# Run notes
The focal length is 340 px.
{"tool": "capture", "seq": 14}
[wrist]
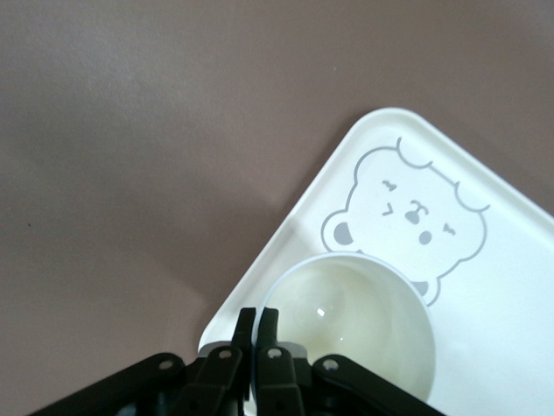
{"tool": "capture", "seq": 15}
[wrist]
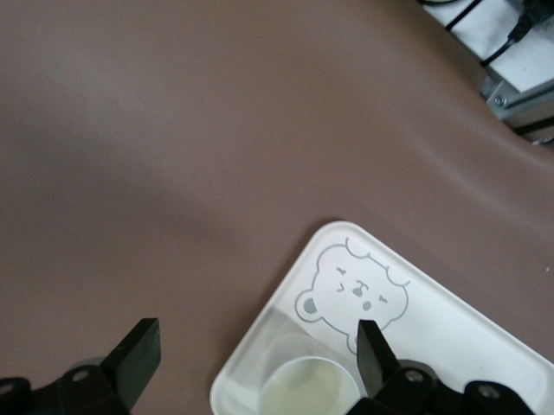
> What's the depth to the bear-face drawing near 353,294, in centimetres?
32.4 centimeters
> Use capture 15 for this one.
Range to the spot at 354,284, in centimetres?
32.4 centimeters
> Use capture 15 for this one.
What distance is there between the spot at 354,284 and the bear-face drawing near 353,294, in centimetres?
0.9 centimeters
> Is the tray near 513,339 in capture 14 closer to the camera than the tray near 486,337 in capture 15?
yes
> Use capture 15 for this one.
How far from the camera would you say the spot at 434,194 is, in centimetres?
33.7 centimeters
